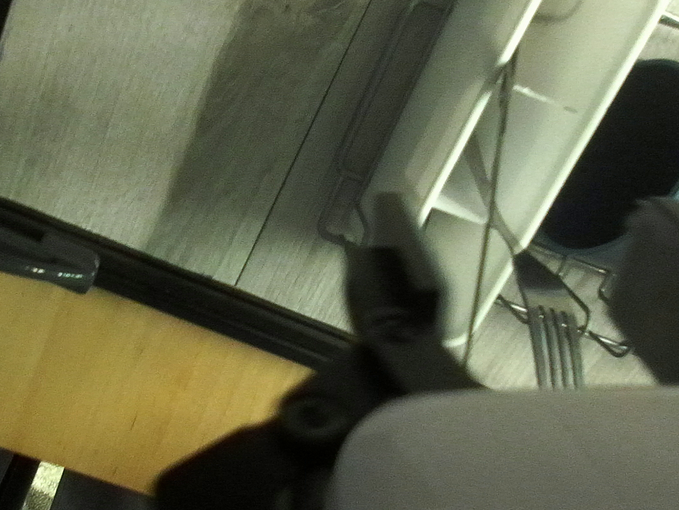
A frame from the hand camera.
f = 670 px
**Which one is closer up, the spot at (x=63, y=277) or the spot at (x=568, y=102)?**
The spot at (x=568, y=102)

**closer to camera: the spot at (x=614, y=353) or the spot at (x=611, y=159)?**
The spot at (x=611, y=159)

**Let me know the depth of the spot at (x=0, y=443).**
~39.7 centimeters

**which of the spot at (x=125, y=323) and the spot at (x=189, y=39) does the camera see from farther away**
The spot at (x=125, y=323)

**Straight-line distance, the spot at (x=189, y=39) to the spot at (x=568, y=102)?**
~17.2 centimeters

